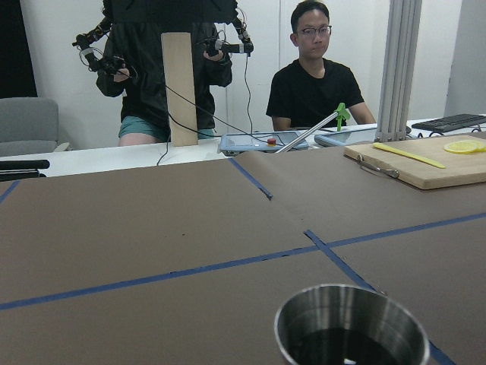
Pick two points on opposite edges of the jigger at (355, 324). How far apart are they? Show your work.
Actual size ≈ 6.4 cm
Edge pixels: (274, 324), (421, 324)
Apparent size = 421 − 274 = 147 px
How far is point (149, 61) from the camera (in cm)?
157.7
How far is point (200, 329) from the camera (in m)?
0.28
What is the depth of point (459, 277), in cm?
33.6
